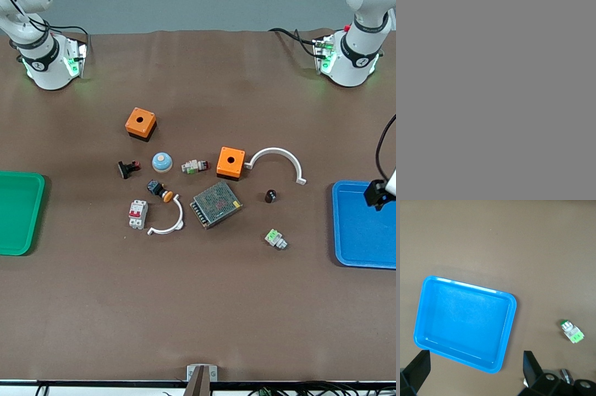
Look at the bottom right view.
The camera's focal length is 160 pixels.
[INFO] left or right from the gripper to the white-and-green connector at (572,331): right
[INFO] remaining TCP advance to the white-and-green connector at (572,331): 27cm
